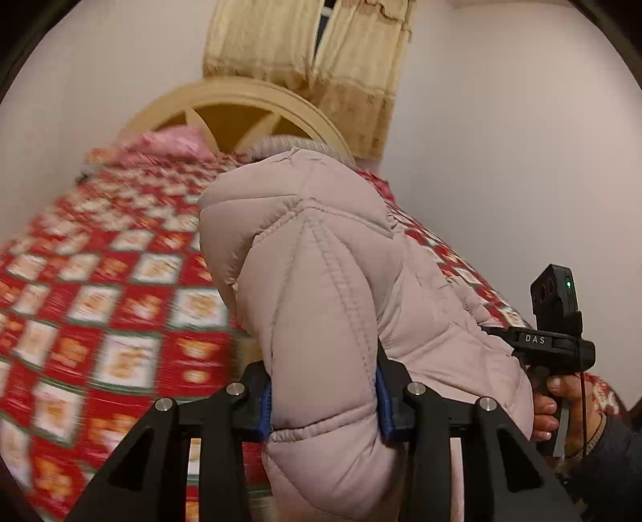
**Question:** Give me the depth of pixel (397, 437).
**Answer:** Approx. 6.3cm

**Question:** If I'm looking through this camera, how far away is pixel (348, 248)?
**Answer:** Approx. 11.0cm

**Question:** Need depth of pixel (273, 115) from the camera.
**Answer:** Approx. 133.2cm

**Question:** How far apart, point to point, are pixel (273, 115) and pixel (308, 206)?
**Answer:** Approx. 161.4cm

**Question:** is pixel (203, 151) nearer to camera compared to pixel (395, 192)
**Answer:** Yes

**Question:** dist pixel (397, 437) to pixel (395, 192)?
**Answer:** Approx. 212.4cm

